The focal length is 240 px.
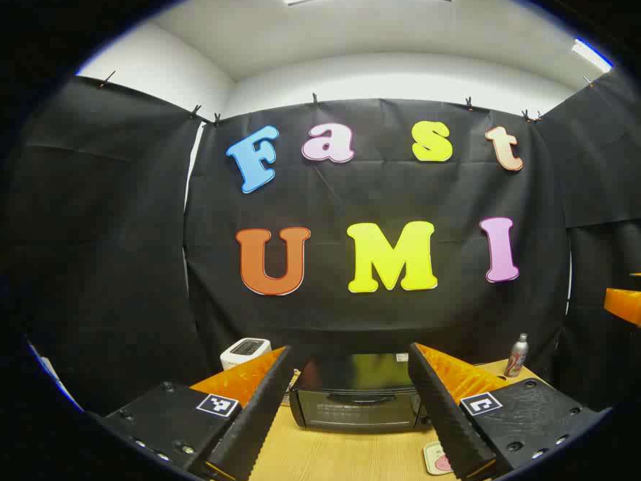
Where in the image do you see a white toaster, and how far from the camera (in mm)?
(244, 352), 575 mm

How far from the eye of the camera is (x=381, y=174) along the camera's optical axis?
2.775ft

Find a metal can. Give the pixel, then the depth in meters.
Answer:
[518, 356], 0.390 meters

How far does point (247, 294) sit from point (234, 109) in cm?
109.1

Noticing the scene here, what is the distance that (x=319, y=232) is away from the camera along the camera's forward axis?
0.853 m

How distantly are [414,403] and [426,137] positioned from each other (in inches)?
41.65

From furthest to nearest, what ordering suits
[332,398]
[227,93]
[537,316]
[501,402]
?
1. [227,93]
2. [537,316]
3. [332,398]
4. [501,402]

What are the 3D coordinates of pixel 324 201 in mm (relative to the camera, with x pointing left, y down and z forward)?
(-14, -171, 870)

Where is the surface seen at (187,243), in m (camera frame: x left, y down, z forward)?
(0.554, 0.008, 0.848)

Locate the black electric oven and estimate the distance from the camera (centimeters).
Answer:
[357, 399], 32.2 centimeters

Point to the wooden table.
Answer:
[343,456]

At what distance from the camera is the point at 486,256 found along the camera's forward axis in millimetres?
695

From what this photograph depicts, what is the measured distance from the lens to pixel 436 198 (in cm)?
80.1

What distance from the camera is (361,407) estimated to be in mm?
346

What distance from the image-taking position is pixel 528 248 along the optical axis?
0.645 metres

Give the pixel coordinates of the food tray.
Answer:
[437, 456]

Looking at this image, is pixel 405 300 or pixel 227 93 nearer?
pixel 405 300

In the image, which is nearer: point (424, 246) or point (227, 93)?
point (424, 246)

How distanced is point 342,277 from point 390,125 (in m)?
0.754

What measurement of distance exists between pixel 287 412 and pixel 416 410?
336mm

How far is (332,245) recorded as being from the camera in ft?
2.705

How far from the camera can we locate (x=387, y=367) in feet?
1.379
